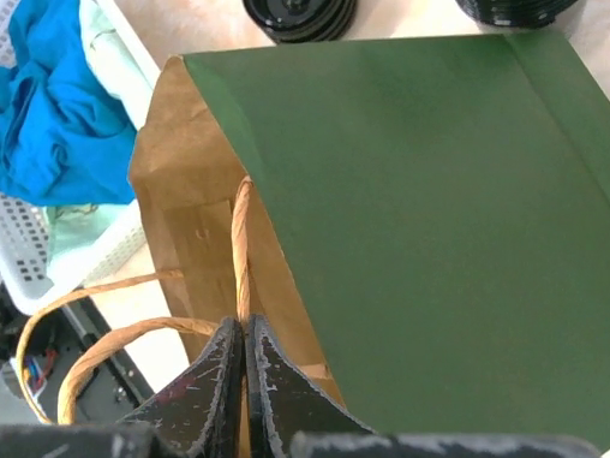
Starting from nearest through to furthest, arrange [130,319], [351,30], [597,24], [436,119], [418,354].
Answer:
[418,354] → [436,119] → [597,24] → [351,30] → [130,319]

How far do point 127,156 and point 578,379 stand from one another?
0.421 meters

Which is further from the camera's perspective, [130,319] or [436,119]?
[130,319]

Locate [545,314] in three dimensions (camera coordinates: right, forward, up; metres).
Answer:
(0.106, 0.237, -0.038)

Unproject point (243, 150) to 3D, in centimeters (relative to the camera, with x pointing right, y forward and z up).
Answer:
(-2.3, 18.7, 2.8)

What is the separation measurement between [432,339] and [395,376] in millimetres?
25

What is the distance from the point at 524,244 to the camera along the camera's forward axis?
24.9 cm

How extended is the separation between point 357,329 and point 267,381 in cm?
9.1

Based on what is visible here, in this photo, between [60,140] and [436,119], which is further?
[60,140]

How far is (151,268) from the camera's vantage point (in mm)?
556

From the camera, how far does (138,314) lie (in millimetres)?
556

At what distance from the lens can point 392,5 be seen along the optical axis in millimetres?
471

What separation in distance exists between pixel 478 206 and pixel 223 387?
0.182 meters

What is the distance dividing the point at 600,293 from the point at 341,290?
0.155 m

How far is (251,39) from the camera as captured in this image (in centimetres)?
53.1

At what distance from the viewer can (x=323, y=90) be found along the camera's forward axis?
0.221 m

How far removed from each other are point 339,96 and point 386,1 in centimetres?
29.5

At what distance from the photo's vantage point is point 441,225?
225 millimetres

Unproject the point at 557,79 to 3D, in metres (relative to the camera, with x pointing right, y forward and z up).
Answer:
(0.153, 0.333, 0.090)

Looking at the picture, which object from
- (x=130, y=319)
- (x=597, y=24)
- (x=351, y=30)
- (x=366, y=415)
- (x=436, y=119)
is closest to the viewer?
(x=366, y=415)

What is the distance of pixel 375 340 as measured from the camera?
0.601ft

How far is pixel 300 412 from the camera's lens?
80 mm

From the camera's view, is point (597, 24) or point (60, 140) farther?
point (60, 140)
